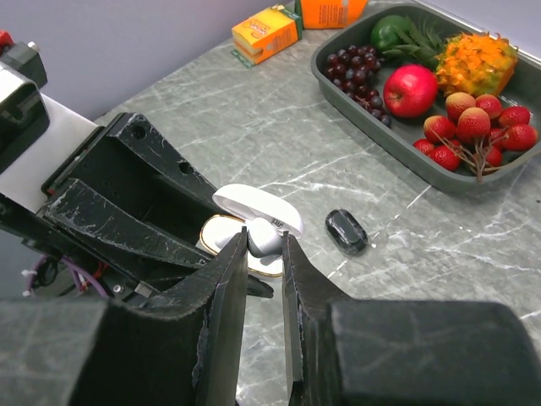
The camera sees the spot at (x=407, y=44) at a depth of 21.9 inches.
The spot at (x=51, y=35) sits 20.6 inches from the camera.
The depth of the spot at (x=136, y=137) is 7.4 inches.
